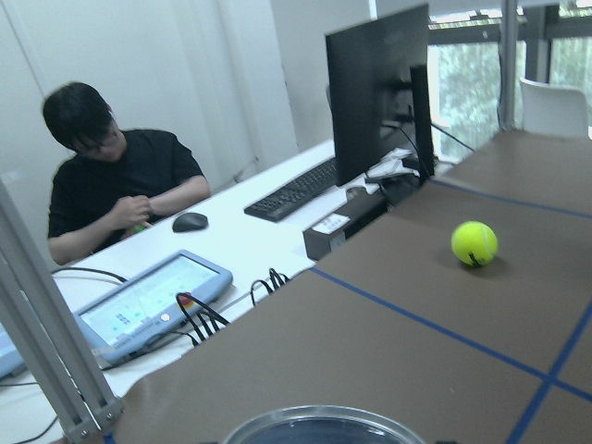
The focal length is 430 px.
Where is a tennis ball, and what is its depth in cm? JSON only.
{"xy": [474, 240], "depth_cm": 66.9}
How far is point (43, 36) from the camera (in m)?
2.024
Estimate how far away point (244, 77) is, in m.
2.367
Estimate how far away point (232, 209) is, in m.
1.299
